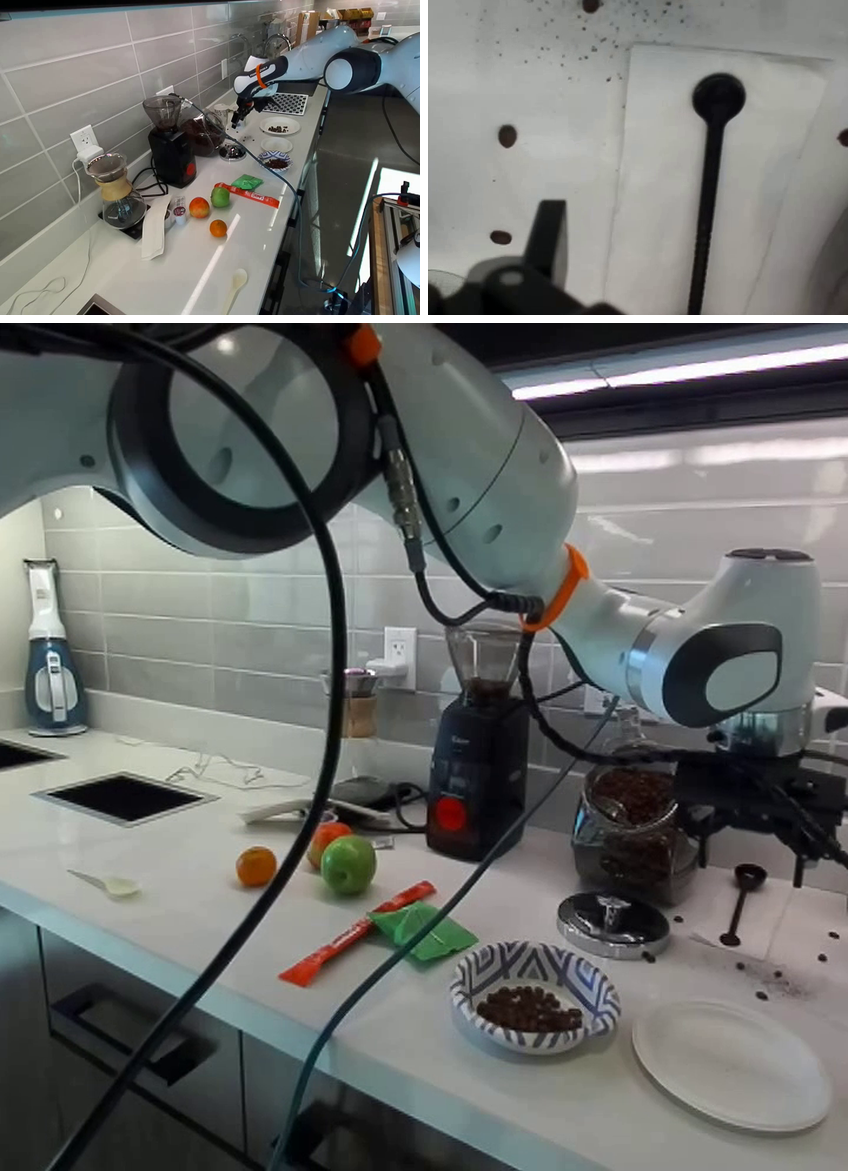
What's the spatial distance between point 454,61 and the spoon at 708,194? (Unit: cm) 12.6
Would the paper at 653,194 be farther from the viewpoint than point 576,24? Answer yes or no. yes
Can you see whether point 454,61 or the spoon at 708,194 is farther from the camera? spoon at 708,194
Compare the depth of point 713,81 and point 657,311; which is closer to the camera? point 713,81
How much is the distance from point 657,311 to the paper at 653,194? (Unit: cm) 9.1
